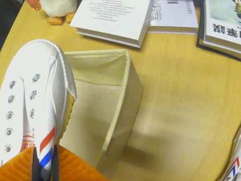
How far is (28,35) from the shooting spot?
1.808ft

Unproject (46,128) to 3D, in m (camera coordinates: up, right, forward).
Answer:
(-0.031, -0.049, 0.117)

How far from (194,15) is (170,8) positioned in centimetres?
6.2

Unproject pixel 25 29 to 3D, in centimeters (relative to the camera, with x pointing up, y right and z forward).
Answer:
(26.1, -33.3, 56.7)

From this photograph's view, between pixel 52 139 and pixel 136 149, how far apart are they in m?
0.280

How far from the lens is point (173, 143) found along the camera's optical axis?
0.349 meters

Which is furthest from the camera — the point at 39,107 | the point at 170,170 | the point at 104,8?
the point at 104,8

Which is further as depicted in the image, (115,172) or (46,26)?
(46,26)

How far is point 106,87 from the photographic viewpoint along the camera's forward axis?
41.5 centimetres

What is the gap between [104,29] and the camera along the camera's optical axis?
0.371 metres

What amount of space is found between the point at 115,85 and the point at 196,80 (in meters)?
0.182

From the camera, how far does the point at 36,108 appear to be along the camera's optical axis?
126 mm

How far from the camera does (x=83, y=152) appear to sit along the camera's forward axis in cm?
37.8

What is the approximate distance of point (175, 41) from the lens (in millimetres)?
407

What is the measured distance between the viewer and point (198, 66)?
0.381 metres

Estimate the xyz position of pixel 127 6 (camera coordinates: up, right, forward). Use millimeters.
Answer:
(209, 30, 374)

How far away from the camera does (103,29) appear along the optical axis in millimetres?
372

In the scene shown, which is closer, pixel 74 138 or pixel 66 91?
pixel 66 91

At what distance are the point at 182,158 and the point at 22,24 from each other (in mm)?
713

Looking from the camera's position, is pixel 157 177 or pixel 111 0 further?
pixel 111 0

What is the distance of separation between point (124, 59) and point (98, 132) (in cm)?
20.8

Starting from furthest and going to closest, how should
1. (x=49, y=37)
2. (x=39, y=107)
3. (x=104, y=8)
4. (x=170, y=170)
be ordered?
(x=49, y=37) > (x=104, y=8) > (x=170, y=170) > (x=39, y=107)

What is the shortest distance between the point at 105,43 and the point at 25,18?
393 mm
